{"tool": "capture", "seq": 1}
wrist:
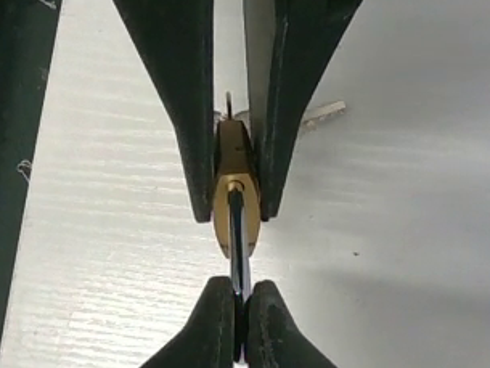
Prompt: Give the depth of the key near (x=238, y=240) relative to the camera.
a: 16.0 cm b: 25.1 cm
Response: a

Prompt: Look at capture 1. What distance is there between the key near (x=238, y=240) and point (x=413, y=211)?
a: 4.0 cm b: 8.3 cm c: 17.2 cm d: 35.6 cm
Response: b

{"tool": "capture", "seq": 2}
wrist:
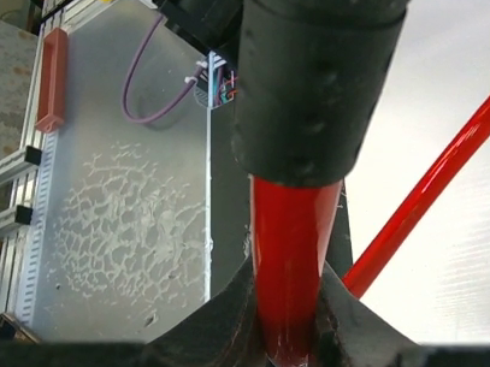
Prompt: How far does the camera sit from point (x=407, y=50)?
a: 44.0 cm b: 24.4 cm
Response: a

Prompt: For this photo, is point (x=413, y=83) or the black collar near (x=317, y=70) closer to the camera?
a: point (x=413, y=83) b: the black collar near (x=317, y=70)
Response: b

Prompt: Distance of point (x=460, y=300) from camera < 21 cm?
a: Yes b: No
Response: b

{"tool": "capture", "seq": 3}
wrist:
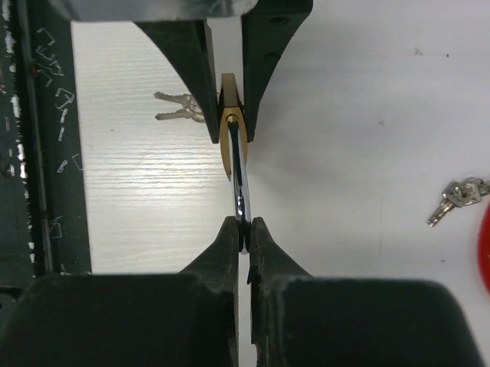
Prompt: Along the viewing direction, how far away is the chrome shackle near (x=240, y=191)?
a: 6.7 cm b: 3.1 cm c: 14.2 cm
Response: c

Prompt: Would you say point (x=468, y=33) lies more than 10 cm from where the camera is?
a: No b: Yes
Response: b

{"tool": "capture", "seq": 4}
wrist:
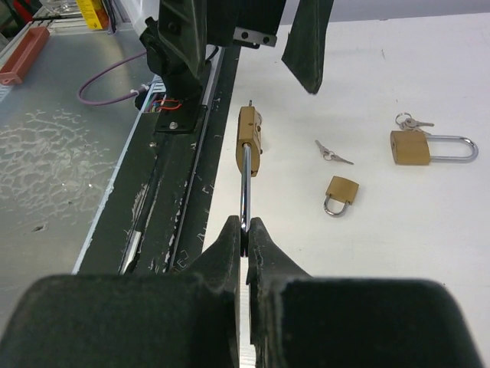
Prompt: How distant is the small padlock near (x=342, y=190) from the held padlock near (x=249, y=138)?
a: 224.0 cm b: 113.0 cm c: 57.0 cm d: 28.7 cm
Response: d

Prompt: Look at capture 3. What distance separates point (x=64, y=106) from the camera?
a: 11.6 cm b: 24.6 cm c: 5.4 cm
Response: b

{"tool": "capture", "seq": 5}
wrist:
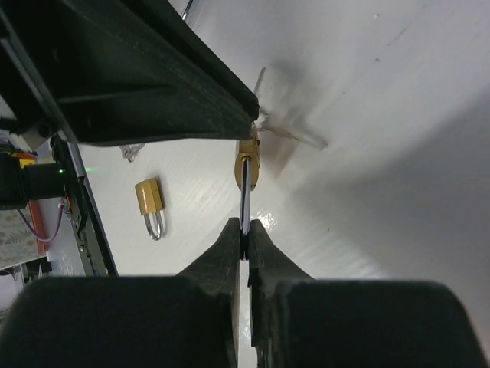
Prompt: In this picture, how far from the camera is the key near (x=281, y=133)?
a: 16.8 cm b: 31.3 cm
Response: a

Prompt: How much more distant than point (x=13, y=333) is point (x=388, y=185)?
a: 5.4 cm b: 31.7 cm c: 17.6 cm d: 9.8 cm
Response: d

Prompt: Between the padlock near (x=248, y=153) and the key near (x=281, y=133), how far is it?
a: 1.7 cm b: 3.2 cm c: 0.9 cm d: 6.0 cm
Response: b

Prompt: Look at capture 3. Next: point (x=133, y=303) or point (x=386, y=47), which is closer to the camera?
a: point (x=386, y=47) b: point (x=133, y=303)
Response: b

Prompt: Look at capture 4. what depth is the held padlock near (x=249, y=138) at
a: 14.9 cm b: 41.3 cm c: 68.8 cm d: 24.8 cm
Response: a

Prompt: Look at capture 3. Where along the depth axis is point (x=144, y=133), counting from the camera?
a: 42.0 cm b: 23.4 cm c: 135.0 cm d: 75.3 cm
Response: b

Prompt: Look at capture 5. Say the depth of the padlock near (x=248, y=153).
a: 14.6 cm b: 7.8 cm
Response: a

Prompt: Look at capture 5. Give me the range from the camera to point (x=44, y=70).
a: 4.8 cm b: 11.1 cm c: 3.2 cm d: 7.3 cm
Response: b

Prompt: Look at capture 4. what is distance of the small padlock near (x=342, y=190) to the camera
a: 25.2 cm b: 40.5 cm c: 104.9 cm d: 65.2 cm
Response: b

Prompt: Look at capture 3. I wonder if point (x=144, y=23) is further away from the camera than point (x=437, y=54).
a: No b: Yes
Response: a

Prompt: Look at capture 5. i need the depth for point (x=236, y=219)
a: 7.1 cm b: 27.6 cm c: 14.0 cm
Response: c

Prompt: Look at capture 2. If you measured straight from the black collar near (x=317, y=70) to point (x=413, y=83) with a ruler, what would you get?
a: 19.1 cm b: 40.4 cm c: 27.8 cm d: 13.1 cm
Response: b

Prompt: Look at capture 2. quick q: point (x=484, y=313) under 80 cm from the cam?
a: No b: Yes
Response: b

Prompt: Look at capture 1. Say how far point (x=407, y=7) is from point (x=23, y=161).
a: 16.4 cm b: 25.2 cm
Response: a

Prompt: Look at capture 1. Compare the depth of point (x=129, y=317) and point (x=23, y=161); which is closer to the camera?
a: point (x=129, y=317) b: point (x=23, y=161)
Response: a

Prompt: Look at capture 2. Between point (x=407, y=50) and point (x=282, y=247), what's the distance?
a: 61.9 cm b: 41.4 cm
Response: b

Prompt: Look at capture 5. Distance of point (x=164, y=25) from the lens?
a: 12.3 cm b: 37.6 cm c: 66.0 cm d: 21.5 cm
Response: a

